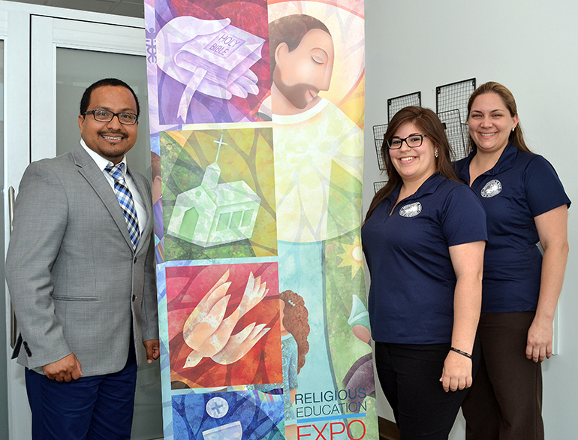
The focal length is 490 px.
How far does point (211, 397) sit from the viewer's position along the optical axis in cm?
155

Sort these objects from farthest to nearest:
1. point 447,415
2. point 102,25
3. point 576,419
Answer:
point 102,25 > point 576,419 > point 447,415

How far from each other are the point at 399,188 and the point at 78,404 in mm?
1229

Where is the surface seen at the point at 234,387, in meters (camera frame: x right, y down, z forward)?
(-0.17, 0.53, 1.57)

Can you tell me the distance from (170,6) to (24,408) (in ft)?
5.89

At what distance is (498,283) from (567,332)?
52cm

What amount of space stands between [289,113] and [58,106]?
1.24 m

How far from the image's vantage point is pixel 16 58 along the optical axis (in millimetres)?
2154

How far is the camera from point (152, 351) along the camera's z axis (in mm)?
1771

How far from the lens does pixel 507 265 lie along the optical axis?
1.66m

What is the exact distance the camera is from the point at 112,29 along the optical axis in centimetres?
232

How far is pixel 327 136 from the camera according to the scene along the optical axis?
63.9 inches

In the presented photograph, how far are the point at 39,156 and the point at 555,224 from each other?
2.09 metres

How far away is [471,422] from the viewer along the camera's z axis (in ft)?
5.97

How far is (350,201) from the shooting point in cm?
164

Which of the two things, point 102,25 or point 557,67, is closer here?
point 557,67

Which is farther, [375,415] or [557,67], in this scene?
[557,67]

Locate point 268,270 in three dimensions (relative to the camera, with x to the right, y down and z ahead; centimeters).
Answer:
(-7, 16, 159)

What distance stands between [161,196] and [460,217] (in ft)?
2.98

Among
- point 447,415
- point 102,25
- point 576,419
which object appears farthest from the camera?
point 102,25

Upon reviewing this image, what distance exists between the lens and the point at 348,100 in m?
1.64

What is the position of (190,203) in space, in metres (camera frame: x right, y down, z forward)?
(-0.31, -0.05, 1.57)

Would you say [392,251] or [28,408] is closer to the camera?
[392,251]
